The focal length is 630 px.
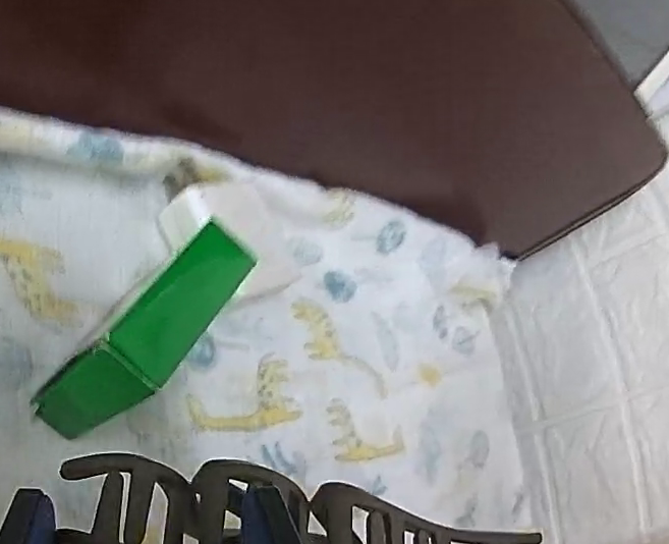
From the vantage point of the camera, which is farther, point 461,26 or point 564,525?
point 564,525

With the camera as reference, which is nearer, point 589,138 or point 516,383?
point 589,138

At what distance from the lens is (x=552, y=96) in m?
0.301

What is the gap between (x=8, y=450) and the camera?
0.128m

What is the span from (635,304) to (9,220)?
0.379 metres

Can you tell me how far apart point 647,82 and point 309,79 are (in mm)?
272

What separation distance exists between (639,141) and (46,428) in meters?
0.370

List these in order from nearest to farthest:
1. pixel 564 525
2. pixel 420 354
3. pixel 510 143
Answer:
pixel 420 354
pixel 510 143
pixel 564 525

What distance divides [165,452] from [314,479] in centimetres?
5.7

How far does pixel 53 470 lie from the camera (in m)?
0.134

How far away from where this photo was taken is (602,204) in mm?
423

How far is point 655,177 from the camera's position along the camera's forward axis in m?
0.384

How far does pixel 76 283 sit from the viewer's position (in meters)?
0.161

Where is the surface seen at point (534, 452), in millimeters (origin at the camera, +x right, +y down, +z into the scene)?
(151, 124, 431)

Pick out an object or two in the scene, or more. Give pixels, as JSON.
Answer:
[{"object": "small green box", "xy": [150, 331]}]

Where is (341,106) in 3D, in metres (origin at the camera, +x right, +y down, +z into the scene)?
(0.005, -0.069, 0.259)

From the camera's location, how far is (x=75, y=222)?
0.170 metres

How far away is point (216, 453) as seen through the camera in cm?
17.3
